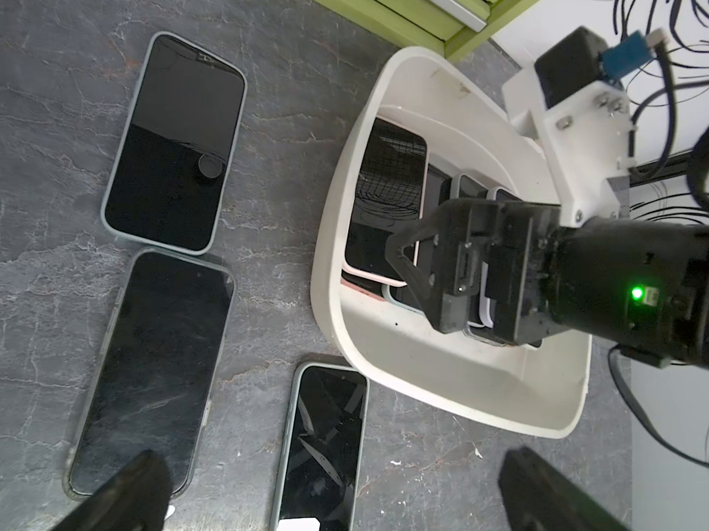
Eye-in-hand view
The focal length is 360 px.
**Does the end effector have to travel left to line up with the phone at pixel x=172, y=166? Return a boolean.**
true

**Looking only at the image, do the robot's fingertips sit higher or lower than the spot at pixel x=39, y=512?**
higher

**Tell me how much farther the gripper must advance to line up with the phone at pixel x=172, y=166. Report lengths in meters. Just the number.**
0.203

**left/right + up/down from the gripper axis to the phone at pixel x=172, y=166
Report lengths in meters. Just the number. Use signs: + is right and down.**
[-0.119, -0.028]

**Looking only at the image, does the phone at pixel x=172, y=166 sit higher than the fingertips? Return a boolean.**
true

